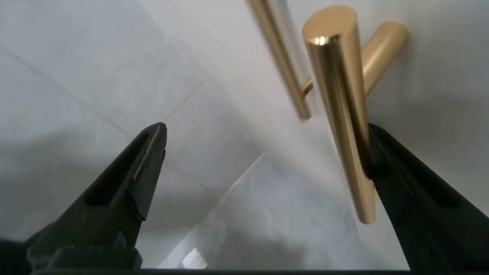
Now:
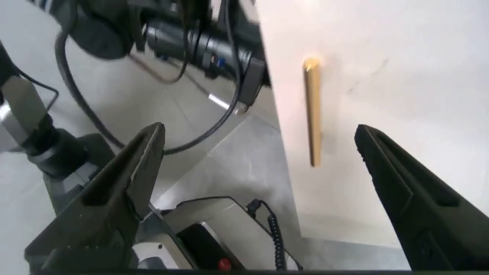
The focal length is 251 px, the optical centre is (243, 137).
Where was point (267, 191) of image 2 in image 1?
[292, 259]
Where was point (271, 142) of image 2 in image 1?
[296, 186]
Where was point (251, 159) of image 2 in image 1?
[272, 209]
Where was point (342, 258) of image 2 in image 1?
out of view
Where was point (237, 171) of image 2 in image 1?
[254, 225]
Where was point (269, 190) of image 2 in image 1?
[294, 258]
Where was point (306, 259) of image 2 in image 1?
out of view
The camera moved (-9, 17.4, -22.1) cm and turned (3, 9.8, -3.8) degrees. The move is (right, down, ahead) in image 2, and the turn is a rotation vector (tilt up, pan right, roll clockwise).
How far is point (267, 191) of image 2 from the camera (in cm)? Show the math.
Same point in image 1: (292, 259)
Lens distortion: small
With the camera's turn undone = (292, 259) rotated by (-3, -9.8, 3.8) degrees = (241, 275)
Parallax in y = 275 - 191 = 84 px
Pixels from centre = 275 - 137 = 138 px
Depth = (focal length * move down - pixels from centre * move ahead) / parallax = (251 * 17.4 - 138 * (-22.1)) / 84 = (4367.4 - (-3049.8)) / 84 = 7417.2 / 84 = 88.3 cm
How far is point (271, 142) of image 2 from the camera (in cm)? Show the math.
Same point in image 1: (296, 186)
Lens distortion: small
With the camera's turn undone = (296, 186) rotated by (-3, -9.8, 3.8) degrees = (249, 201)
Parallax in y = 201 - 142 = 59 px
Pixels from centre = 201 - 137 = 64 px
Depth = (focal length * move down - pixels from centre * move ahead) / parallax = (251 * 17.4 - 64 * (-22.1)) / 59 = (4367.4 - (-1414.4)) / 59 = 5781.8 / 59 = 98.0 cm
